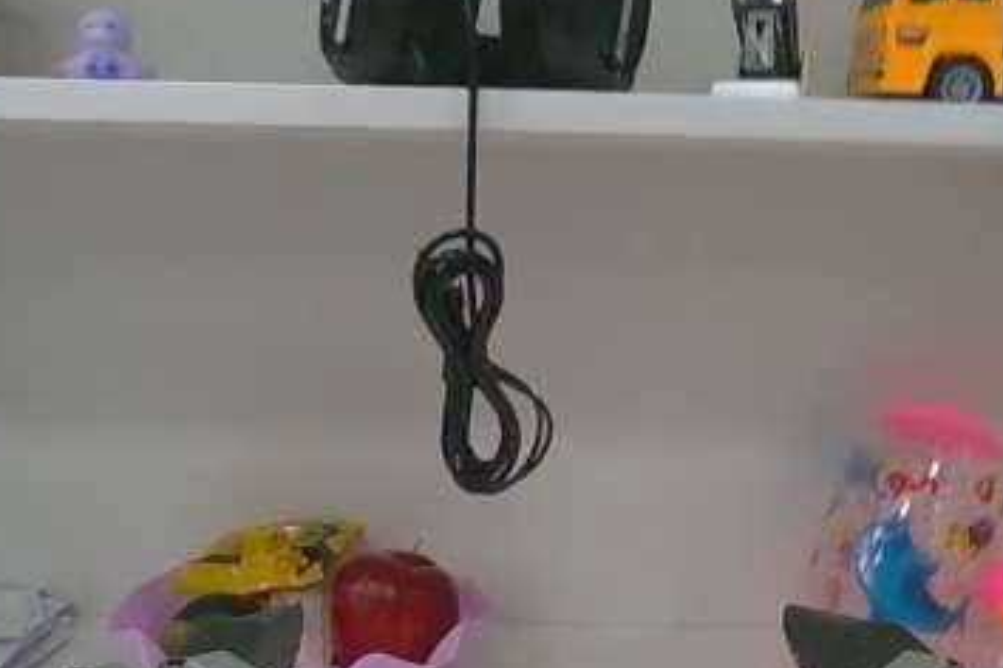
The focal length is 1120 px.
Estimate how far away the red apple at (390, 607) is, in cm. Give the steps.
Real size ≈ 7.4 cm
Endpoints: (329, 612), (456, 602)
Size in the image = √((456 − 329)² + (612 − 602)²) = 127 px
Distance = focal length × real size / size in the image = 1120 × 7.4 / 127 = 65.3 cm
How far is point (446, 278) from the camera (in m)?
0.461
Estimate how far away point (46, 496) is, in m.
0.758
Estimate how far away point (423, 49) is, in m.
0.504
